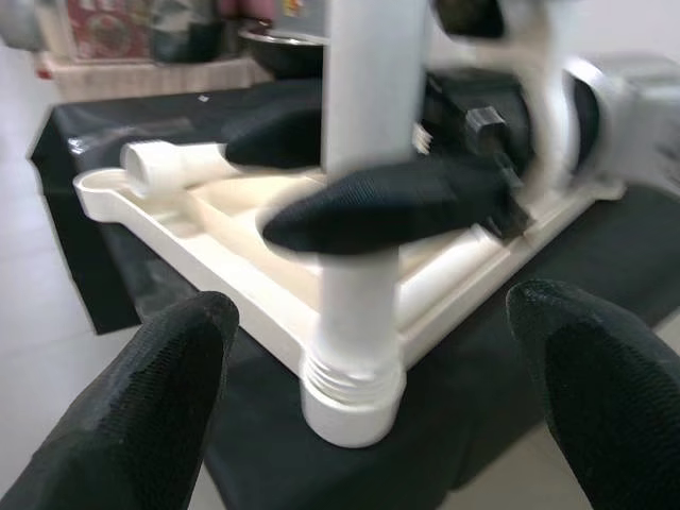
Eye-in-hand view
Question: Please compare the spot at pixel (602, 82) and the spot at pixel (292, 395) and say which is nearer to the camera.
[A] the spot at pixel (602, 82)
[B] the spot at pixel (292, 395)
Answer: [A]

Question: The spot at pixel (338, 402) nearer to the lens than the spot at pixel (277, 231)?
[A] No
[B] Yes
Answer: [A]

Question: For this image, determine the depth of the spot at pixel (547, 83).
[A] 0.15 m
[B] 0.74 m
[C] 0.34 m
[D] 1.61 m
Answer: [A]

Question: How far from the camera would you say the spot at pixel (71, 66) is?
[A] 5.59 m
[B] 1.79 m
[C] 3.16 m
[D] 1.01 m
Answer: [D]

Question: The spot at pixel (285, 351) — depth?
[A] 0.27 m
[B] 0.50 m
Answer: [A]

Question: Give an estimate of the distance between the spot at pixel (338, 402) and the spot at pixel (547, 83).
[A] 0.47 m
[B] 0.17 m
[C] 0.29 m
Answer: [B]

